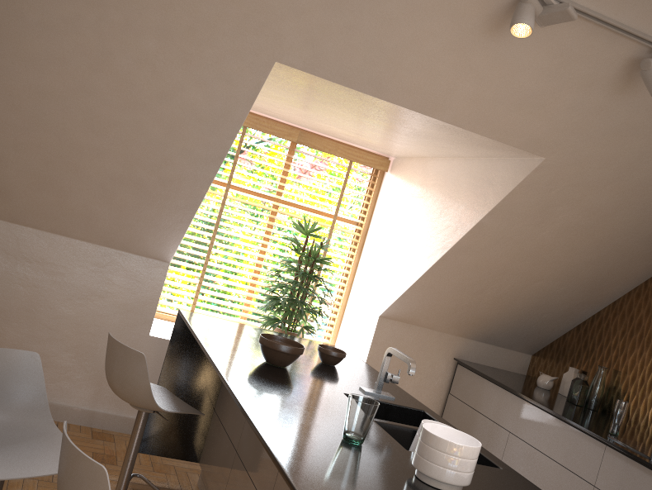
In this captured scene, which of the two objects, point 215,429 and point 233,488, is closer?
point 233,488

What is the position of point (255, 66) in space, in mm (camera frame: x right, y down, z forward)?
(-312, -787, 3202)

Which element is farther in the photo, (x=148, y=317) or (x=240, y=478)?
(x=148, y=317)

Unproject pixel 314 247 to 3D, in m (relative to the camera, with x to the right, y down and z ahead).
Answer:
(-0.07, 0.02, 4.87)

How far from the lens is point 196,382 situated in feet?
13.1

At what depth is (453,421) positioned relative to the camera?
5.01 meters

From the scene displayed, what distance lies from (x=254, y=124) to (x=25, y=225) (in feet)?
5.55

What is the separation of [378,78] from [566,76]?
0.83m

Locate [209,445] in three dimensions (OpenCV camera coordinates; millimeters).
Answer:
(-628, 1077, 3945)

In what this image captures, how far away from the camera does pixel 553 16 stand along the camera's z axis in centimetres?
286

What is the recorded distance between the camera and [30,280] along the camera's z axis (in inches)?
166

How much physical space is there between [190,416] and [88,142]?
5.13 feet

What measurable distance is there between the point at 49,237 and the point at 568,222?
297 centimetres

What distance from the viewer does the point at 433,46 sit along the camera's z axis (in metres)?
3.11

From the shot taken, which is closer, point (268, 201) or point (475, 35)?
point (475, 35)

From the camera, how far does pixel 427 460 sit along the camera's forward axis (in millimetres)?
2153

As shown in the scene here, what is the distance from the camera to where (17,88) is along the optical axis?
3319 millimetres

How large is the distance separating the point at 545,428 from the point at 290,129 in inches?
101

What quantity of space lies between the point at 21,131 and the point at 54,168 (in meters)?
0.29

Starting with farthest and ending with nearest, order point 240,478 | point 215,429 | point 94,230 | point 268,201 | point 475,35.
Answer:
point 268,201 → point 94,230 → point 215,429 → point 240,478 → point 475,35

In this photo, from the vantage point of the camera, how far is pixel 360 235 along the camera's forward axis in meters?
5.44

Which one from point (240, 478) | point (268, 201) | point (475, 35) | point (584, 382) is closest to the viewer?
point (475, 35)

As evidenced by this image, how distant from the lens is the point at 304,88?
11.9 feet
